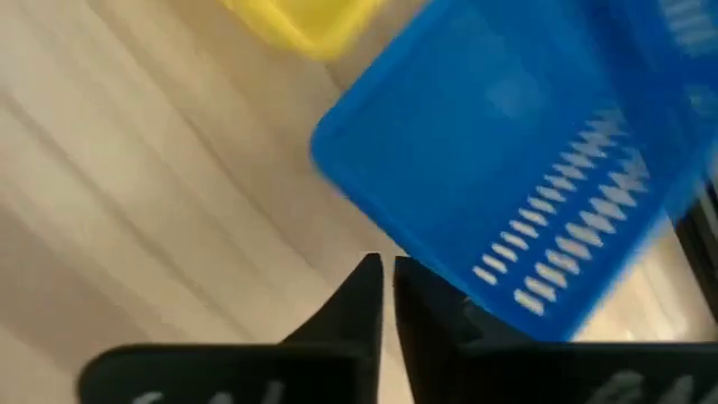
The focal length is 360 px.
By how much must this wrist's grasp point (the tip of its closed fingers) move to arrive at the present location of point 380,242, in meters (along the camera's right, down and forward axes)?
(0.000, -0.002, 0.048)

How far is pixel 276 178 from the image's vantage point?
141 mm

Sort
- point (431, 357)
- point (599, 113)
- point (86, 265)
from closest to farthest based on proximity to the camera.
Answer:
point (431, 357), point (86, 265), point (599, 113)

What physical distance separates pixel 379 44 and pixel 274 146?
6.1cm

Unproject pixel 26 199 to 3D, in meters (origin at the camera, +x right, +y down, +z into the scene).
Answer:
(-0.106, -0.002, 0.116)

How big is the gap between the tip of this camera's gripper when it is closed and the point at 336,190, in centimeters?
5.0

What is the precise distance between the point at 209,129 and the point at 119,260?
2.17 inches

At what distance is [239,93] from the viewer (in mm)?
134

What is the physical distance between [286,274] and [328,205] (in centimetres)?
3.2

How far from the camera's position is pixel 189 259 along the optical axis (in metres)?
0.133

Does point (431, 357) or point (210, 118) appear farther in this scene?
point (210, 118)

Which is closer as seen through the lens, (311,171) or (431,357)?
(431,357)

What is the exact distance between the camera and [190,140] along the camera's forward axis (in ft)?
0.427

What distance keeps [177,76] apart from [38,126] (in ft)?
0.148

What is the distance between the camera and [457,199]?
0.523 feet

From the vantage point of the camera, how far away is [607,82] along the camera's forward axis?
0.579ft

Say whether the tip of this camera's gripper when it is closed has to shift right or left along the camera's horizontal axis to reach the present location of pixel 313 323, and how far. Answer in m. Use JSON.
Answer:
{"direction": "left", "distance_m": 0.018}

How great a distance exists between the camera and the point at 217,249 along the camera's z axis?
0.445 feet

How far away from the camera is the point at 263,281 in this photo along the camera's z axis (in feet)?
0.466

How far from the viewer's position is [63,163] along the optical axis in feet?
0.388

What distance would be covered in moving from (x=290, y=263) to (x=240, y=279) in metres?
0.020

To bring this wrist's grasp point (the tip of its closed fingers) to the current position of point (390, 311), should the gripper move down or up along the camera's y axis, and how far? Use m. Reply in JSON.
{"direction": "down", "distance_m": 0.029}

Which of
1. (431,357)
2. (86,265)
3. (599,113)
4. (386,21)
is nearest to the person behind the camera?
(431,357)

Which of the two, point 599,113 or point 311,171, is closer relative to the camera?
point 311,171

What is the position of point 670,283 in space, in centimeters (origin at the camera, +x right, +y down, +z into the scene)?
(19.3, 4.8, 22.2)

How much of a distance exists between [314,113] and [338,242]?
0.173ft

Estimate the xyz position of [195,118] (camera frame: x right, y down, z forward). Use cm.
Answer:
(-5.7, -3.1, 13.0)
